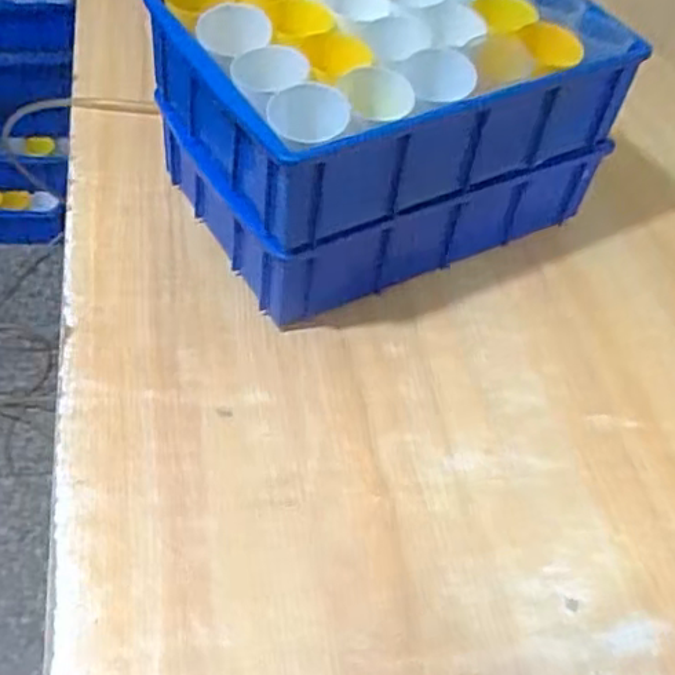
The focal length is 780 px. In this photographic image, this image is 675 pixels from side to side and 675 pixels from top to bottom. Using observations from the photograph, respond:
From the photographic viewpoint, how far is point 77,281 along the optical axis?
2.418ft

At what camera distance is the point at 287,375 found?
0.702 m

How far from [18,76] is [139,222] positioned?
3.128 feet

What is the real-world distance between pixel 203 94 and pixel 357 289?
0.227 metres

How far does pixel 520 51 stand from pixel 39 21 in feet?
3.709

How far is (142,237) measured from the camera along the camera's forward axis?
79.5 cm

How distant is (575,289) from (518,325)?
3.30 inches

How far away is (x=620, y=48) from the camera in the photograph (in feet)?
2.251

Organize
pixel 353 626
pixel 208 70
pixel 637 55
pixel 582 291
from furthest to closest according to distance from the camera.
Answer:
pixel 582 291, pixel 637 55, pixel 208 70, pixel 353 626

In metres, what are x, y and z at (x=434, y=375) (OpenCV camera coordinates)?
(0.088, 0.034, 0.710)

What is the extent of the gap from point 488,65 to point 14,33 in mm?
1164

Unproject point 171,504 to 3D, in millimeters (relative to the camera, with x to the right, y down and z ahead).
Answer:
(-131, 132, 611)

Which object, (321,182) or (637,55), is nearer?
(321,182)

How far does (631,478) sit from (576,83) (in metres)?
0.342

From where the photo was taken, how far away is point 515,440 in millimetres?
684

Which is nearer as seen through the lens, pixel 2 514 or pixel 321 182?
pixel 321 182

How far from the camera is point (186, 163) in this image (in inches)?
28.88

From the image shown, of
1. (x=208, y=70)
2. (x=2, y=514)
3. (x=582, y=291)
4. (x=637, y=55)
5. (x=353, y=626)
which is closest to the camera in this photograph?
(x=353, y=626)

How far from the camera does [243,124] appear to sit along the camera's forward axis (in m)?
0.612

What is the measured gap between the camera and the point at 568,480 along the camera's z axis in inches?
26.25

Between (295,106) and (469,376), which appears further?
(469,376)

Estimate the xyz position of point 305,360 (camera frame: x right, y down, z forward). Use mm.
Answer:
(-30, 21, 715)

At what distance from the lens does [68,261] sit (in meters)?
0.757
